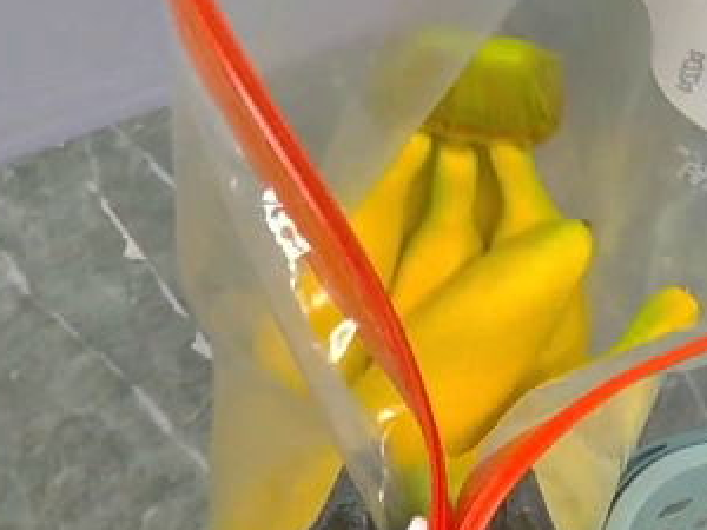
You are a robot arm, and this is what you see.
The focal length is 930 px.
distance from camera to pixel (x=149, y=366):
19 in
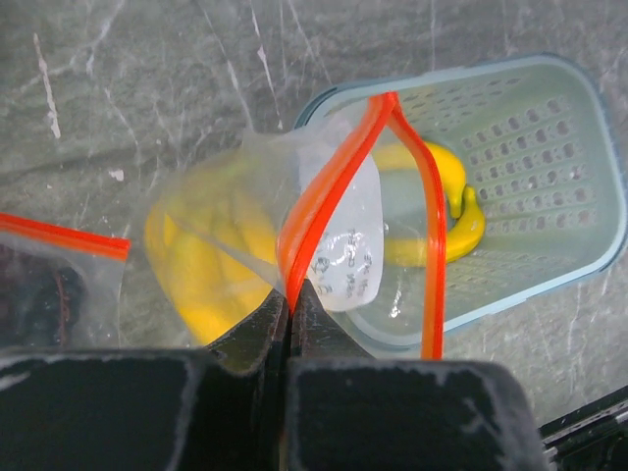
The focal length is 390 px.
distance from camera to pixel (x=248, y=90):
17 in
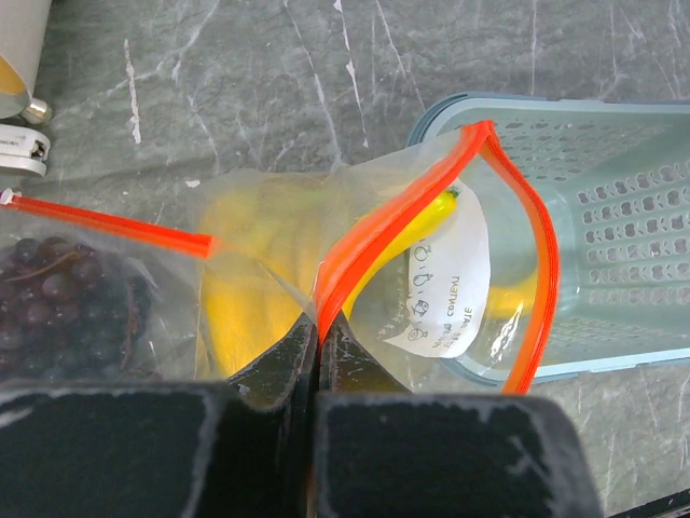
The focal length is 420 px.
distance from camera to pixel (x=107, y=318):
14 in
